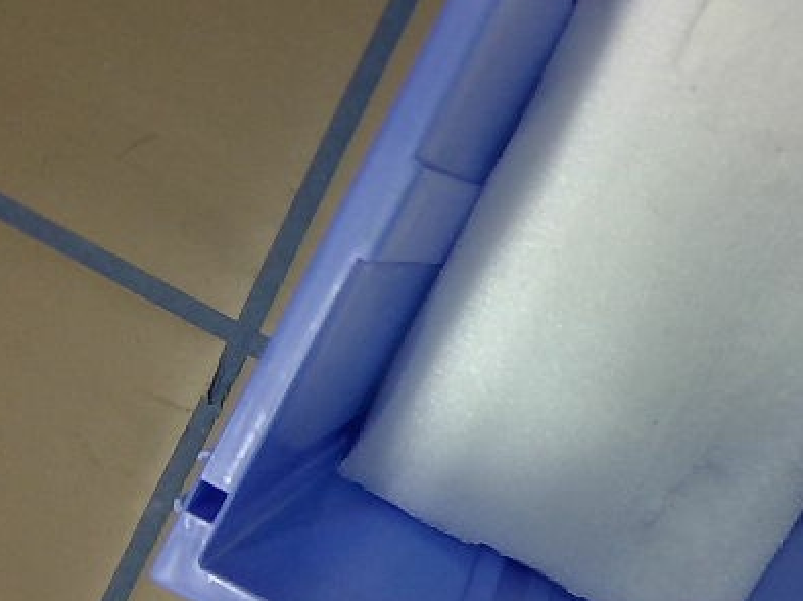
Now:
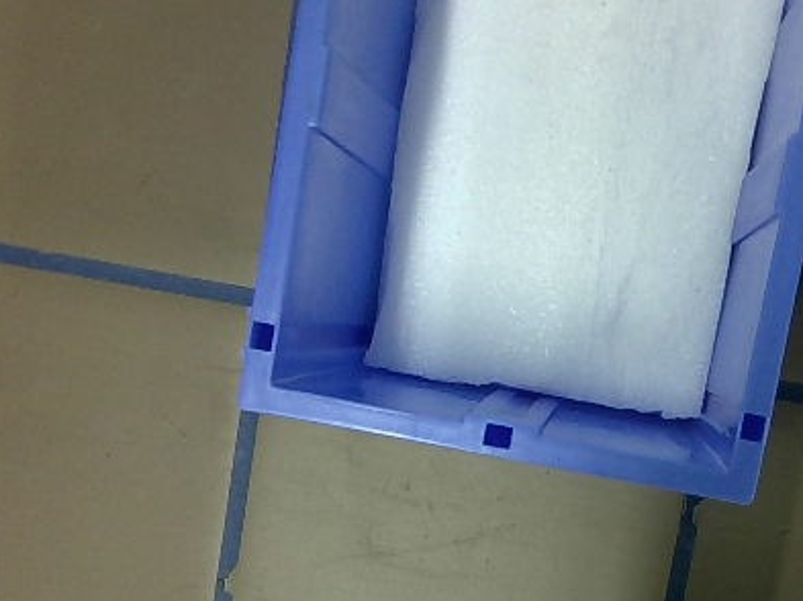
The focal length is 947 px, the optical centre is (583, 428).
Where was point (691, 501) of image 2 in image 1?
out of view
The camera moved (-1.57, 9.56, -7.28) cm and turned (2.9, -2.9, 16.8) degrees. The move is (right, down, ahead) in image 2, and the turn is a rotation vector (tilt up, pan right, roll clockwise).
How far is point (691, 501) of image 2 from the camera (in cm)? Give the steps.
Same point in image 1: out of view, so can't triangulate
Depth by eye ≈ 50.3 cm
